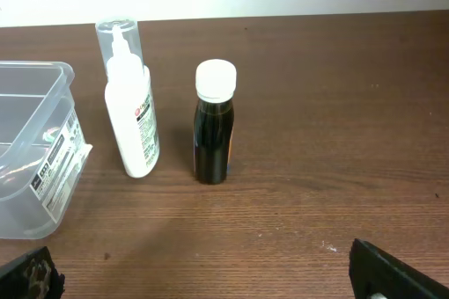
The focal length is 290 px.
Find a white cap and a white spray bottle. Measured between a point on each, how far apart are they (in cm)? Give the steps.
White cap: at (216, 80), depth ≈ 20.9 cm
White spray bottle: at (130, 100), depth ≈ 22.1 cm
Gap across the image ≈ 6.6 cm
Depth gap = 22.1 - 20.9 = 1.2 cm
Total distance = √(gap across the image² + depth gap²) = √(6.6² + 1.2²) = 6.7 cm
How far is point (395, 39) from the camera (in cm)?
47.4
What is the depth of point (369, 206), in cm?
25.7
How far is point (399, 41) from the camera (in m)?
0.469
